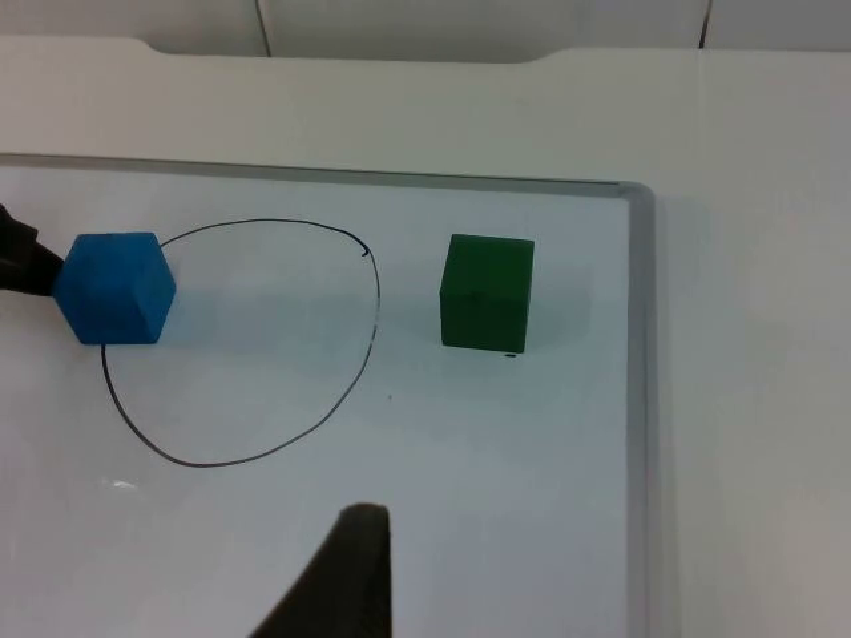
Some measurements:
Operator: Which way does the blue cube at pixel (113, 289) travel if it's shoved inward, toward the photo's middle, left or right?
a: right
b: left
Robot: a: right
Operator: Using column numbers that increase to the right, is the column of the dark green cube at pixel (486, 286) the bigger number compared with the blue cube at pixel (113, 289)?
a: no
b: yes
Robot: b: yes
